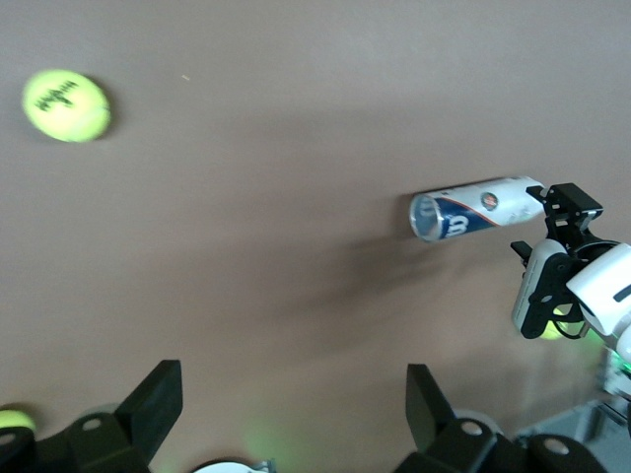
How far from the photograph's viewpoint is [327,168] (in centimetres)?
53.6

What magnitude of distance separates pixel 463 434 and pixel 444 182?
1.820 ft

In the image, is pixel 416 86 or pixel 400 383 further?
pixel 400 383

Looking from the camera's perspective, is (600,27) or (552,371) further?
(552,371)

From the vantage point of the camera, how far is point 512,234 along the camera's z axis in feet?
2.30

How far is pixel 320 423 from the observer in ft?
2.28

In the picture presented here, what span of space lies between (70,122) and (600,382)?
126.4cm

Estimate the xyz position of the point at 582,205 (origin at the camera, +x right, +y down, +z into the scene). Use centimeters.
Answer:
(32.2, -4.3, 46.2)

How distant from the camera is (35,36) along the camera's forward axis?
382mm

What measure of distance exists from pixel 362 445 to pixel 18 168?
72.4cm

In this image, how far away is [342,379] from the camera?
67.7 cm

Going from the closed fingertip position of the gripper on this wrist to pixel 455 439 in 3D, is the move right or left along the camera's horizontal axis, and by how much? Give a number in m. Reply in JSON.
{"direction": "right", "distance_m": 0.046}

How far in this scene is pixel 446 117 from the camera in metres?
0.57

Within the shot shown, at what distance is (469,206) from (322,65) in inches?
11.18

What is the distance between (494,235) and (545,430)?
639 mm

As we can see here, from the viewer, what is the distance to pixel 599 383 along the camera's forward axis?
3.265 feet

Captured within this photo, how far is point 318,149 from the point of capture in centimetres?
52.3

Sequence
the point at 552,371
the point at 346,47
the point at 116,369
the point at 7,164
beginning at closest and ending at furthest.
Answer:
the point at 7,164
the point at 346,47
the point at 116,369
the point at 552,371

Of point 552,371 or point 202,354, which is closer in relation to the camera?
point 202,354

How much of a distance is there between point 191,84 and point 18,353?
1.307ft

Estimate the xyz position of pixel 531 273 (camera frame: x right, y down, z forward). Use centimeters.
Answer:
(25.8, 4.0, 46.0)

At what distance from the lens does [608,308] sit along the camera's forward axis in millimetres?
397

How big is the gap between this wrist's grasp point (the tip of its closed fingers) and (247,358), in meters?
0.46

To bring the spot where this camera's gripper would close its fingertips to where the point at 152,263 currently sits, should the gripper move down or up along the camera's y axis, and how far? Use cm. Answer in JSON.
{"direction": "up", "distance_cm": 3.3}

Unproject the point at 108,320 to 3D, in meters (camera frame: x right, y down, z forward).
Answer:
(-0.277, 0.106, 0.501)

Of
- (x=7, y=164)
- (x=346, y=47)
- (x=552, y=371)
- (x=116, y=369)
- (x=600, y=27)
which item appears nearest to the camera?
(x=7, y=164)

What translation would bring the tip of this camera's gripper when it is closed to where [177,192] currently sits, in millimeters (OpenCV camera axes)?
(-166, -123, 314)
